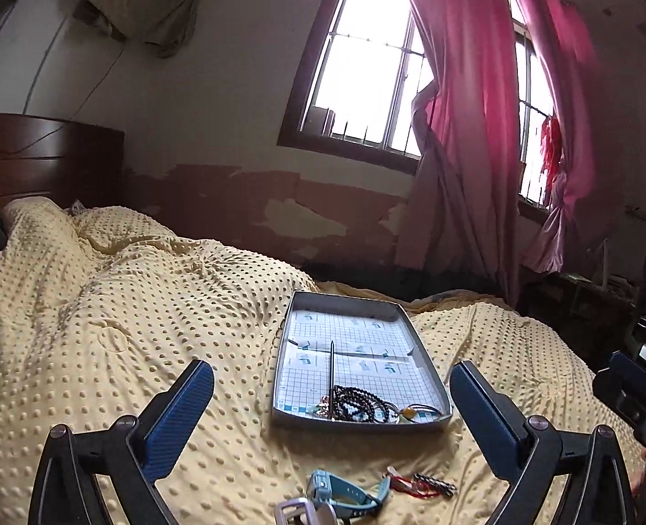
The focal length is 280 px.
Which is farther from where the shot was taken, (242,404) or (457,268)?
(457,268)

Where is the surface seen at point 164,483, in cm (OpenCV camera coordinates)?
(-14.3, 18.9, 16.1)

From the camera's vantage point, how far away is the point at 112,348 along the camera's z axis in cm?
29.3

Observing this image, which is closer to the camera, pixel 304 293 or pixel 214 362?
pixel 214 362

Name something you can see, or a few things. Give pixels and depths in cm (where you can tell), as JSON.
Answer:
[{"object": "grey tray", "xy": [291, 330]}, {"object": "dotted yellow bedspread", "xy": [107, 330], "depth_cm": 31.4}, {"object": "blue watch", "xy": [334, 495]}, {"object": "black bead string", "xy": [360, 405]}, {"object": "thin dark stick", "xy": [332, 371], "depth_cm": 41.2}, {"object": "amber bead", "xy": [409, 412], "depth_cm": 33.3}]

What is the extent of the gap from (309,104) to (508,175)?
0.98 m

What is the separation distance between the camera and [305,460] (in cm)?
26.7

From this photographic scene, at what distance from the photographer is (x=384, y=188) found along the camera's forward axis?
1.23 meters

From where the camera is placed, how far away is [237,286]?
547 mm

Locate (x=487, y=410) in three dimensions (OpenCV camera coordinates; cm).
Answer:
(5.3, 4.7, 7.1)

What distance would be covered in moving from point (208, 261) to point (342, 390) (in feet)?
1.50

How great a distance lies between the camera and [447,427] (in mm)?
331

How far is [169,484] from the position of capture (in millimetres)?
163

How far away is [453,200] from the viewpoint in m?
1.18

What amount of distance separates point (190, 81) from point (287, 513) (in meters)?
1.64

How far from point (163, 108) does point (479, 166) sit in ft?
5.17

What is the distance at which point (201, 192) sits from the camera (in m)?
1.26

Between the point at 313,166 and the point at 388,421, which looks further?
the point at 313,166
